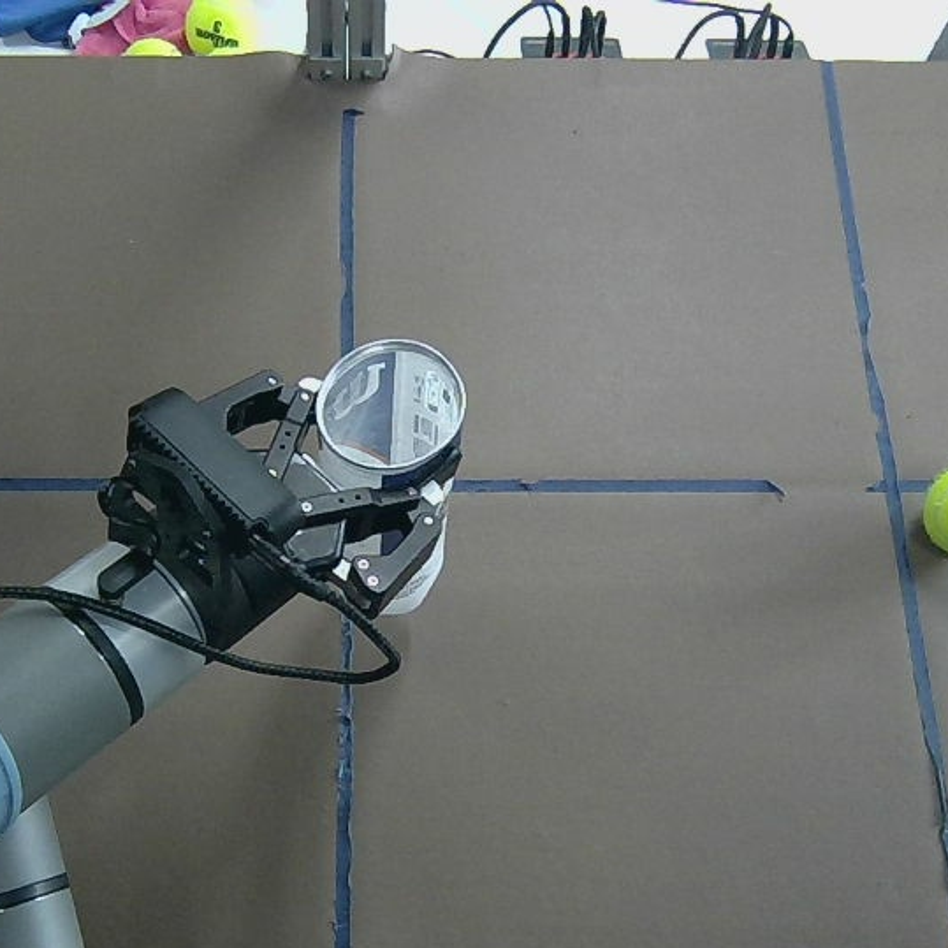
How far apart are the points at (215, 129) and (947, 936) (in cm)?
82.1
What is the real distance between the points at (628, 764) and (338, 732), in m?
0.196
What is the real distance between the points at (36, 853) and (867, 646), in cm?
57.8
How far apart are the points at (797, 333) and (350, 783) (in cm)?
49.1
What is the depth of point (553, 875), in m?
0.799
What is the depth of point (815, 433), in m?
0.917
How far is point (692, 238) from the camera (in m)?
0.978
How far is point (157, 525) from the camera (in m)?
0.538
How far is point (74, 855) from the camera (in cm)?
80.0
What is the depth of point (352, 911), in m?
0.788
